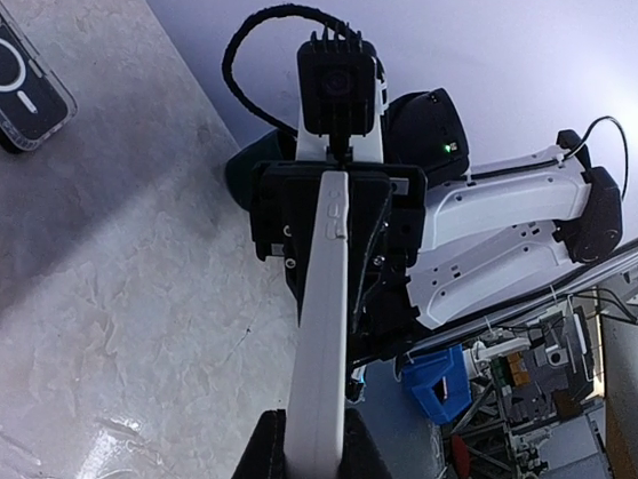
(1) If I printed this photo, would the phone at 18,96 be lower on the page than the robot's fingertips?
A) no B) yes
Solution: A
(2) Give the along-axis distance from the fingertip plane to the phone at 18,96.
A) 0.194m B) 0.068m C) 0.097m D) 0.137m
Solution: A
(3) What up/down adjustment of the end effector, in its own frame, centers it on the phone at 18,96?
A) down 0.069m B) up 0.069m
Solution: B
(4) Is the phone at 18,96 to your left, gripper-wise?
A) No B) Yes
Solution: B
